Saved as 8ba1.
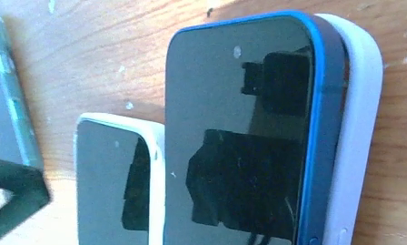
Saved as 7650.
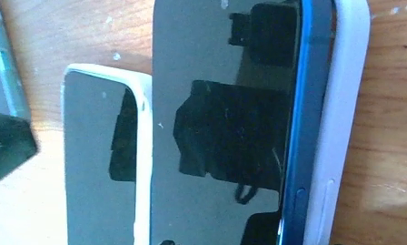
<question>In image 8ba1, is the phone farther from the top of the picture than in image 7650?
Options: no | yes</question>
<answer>yes</answer>
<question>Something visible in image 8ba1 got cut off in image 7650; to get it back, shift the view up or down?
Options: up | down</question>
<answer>up</answer>
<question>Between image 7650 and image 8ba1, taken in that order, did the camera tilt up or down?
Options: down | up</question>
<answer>up</answer>
